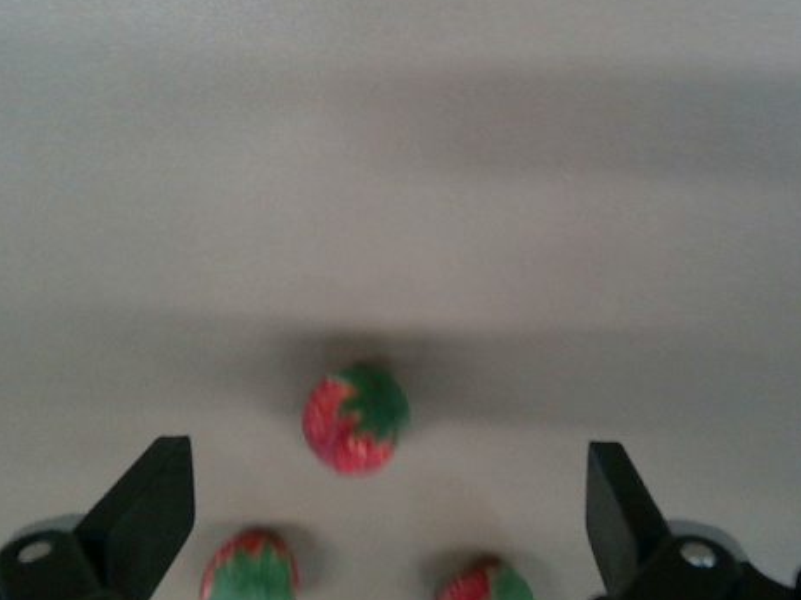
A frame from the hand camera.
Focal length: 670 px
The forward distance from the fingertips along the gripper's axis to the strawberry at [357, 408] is 1.3 inches.
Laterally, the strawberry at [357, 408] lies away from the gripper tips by 0.5 inches to the left.
